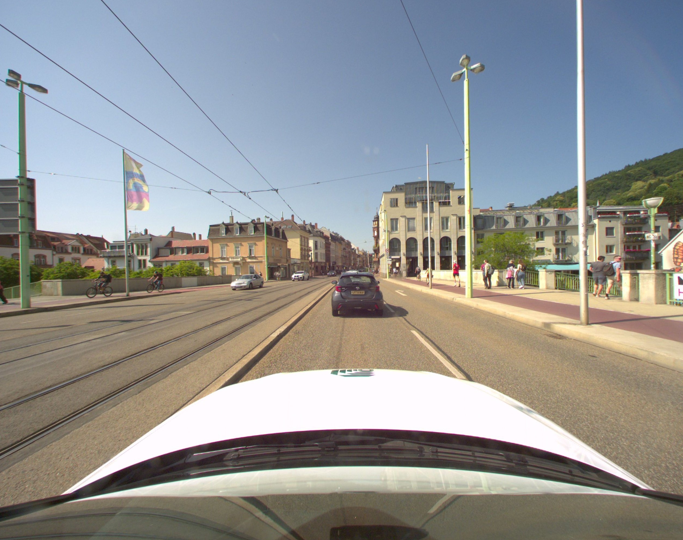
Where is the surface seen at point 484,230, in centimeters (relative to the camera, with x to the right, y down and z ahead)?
(2435, -661, 4394)

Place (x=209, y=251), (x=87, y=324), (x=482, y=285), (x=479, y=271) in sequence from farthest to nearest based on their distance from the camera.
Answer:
(x=209, y=251), (x=479, y=271), (x=482, y=285), (x=87, y=324)

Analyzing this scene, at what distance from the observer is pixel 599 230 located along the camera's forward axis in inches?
1573

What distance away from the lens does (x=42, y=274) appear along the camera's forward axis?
1788 inches

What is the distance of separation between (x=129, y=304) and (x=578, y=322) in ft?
65.1

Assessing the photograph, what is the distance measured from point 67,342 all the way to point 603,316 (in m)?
13.0

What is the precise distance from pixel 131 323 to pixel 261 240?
41.5m

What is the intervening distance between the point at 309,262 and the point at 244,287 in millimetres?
51283

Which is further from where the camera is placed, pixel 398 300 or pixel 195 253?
pixel 195 253

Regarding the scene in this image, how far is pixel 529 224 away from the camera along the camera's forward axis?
42824mm

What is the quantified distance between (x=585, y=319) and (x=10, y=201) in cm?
2319

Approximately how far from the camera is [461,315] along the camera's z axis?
28.2ft

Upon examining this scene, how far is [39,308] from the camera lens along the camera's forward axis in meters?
12.9

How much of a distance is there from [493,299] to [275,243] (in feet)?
154

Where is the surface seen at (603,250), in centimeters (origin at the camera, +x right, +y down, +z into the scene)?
(4090, -298, 3987)

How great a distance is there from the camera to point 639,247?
3988cm

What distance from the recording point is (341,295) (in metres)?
8.39

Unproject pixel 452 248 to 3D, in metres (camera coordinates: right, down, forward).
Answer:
(18.79, -3.52, 43.75)

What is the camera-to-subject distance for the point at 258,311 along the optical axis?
382 inches

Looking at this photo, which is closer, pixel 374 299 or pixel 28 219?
pixel 374 299

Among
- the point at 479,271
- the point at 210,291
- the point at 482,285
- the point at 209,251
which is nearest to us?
the point at 482,285

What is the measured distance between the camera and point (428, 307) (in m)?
10.7

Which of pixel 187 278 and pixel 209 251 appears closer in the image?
pixel 187 278
